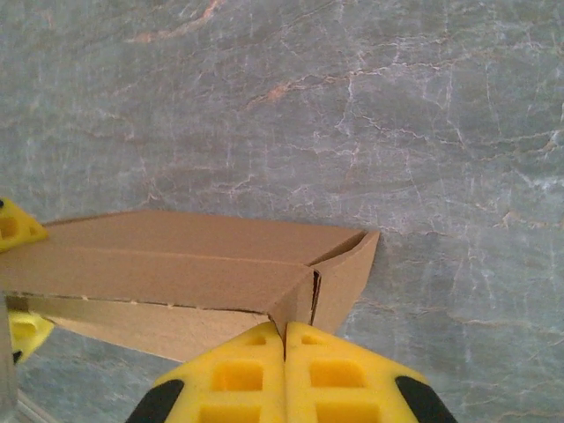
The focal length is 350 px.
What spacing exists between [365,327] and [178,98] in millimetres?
257

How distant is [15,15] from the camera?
424mm

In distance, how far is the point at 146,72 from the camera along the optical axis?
0.339 meters

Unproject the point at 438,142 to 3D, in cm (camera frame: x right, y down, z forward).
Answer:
(10.6, -4.6, 23.8)

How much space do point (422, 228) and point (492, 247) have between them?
0.044m

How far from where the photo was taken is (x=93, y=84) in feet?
1.199

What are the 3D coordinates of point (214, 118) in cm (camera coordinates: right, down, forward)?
(-6.3, -8.0, 30.6)

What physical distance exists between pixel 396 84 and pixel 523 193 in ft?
0.371

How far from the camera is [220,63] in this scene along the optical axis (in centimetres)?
30.9

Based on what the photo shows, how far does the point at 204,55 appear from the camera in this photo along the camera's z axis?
0.316 meters

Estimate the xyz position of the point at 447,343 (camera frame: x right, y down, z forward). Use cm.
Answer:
(10.7, 8.9, 22.5)

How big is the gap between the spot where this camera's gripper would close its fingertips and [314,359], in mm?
24

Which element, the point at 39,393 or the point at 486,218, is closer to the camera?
the point at 486,218

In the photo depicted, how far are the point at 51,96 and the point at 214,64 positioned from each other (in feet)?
0.708

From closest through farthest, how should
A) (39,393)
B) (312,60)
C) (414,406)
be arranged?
(414,406), (312,60), (39,393)

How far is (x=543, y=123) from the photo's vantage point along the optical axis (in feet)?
0.711

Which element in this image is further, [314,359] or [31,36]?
[31,36]

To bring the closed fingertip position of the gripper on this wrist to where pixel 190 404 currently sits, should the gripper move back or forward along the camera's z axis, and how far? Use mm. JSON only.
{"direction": "back", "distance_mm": 37}

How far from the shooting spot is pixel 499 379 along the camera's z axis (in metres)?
0.213

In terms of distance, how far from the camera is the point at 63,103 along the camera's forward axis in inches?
14.94

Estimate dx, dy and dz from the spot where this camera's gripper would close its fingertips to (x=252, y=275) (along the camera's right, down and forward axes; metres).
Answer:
(-0.010, -0.016, 0.007)

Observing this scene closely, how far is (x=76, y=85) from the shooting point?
375mm

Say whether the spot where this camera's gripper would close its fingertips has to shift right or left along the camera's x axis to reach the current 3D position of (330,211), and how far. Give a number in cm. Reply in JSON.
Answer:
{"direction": "right", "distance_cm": 3.4}

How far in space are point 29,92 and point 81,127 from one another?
104 millimetres

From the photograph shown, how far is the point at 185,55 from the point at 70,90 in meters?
0.153

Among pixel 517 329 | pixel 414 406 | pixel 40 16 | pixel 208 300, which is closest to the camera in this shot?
pixel 414 406

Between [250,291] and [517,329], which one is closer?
[250,291]
